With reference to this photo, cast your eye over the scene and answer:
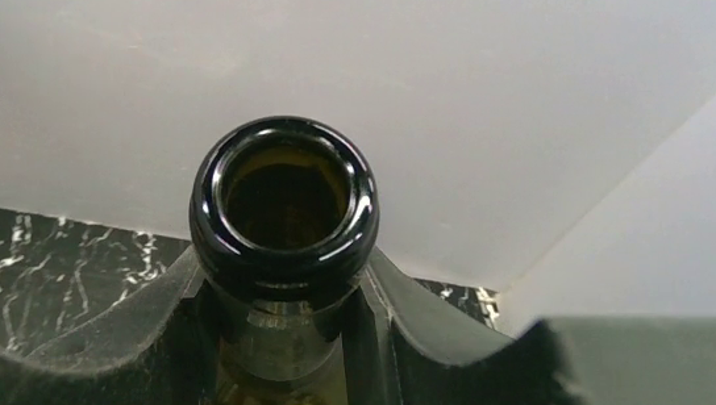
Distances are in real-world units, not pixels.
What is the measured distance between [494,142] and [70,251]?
0.541 meters

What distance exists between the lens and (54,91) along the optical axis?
57.4cm

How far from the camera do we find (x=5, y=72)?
1.800ft

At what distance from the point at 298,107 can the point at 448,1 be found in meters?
0.197

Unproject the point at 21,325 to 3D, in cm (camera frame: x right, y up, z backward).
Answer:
(-37.0, -13.6, -59.6)

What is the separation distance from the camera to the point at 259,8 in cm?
54.9

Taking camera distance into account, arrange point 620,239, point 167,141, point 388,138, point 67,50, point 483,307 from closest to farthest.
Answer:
point 67,50
point 167,141
point 388,138
point 620,239
point 483,307

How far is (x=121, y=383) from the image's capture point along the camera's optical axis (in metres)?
0.062

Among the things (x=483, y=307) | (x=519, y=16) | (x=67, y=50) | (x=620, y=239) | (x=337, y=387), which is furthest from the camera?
(x=483, y=307)

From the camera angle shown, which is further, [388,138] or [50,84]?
[388,138]

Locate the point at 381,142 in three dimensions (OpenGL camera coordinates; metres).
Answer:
(0.026, 0.074, -0.702)

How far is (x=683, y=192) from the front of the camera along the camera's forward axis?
685 mm

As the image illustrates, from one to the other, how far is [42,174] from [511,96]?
562 millimetres

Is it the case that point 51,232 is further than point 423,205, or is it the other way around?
point 423,205

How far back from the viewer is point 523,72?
646mm

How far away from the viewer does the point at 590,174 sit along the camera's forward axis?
0.764m

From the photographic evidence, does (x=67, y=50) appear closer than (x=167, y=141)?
Yes

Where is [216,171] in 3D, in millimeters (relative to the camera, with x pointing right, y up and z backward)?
(-25, 5, -98)

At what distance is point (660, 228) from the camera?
704mm

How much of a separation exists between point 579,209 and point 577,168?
81 millimetres

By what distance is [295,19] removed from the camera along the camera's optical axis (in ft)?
1.848

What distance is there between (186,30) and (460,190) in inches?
16.18

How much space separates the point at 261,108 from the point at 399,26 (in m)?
0.177
